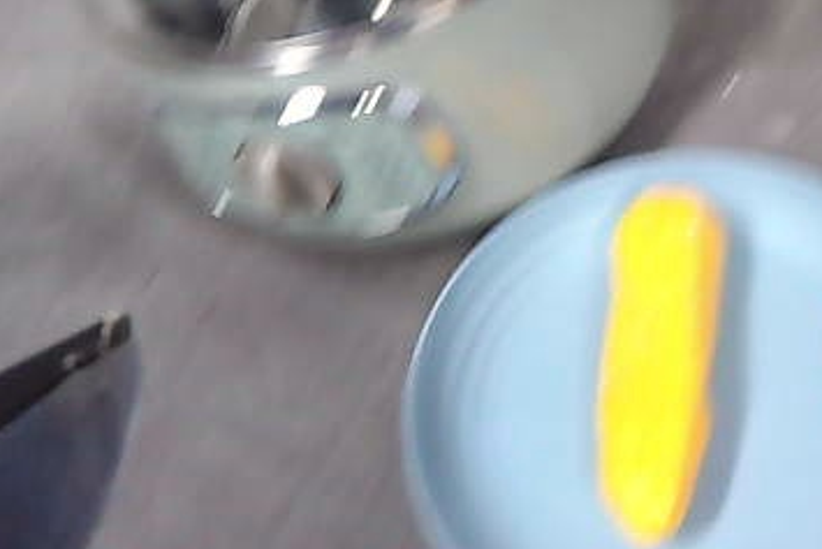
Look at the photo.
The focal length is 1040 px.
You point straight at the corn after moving 6 cm to the right and 13 cm down.
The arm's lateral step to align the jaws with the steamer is 2 cm to the left.
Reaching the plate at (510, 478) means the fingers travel 1 cm to the right, 18 cm down and 19 cm forward.
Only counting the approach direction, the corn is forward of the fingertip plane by 19 cm.
